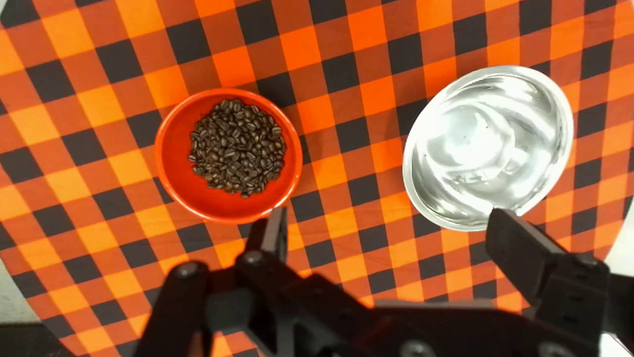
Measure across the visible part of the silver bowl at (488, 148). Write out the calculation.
Real span ≈ 19.7 cm
Opposite edges: (404, 180), (571, 114)
Span in pixels = √((571 - 404)² + (180 - 114)²) = 180 px
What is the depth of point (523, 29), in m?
0.441
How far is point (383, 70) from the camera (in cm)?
44.5
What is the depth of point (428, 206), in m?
0.445
